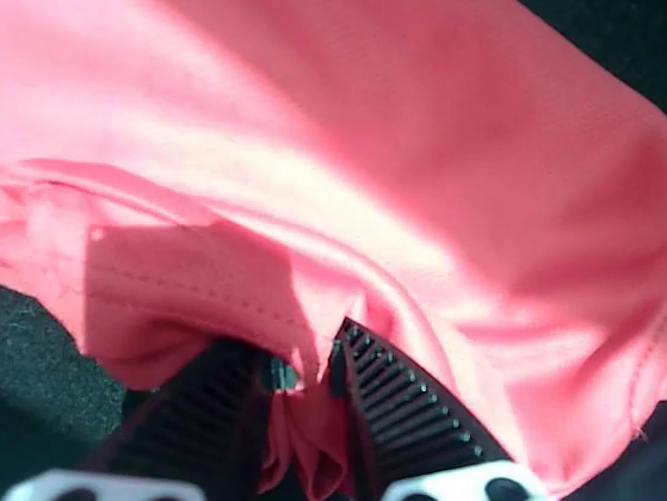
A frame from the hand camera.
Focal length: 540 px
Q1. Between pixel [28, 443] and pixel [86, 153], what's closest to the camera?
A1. pixel [86, 153]

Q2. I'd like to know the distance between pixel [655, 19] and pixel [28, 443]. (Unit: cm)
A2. 21.1

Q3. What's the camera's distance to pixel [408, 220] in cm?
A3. 12.9

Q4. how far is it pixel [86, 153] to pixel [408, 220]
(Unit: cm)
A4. 7.6

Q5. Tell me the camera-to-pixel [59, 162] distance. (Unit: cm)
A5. 12.3

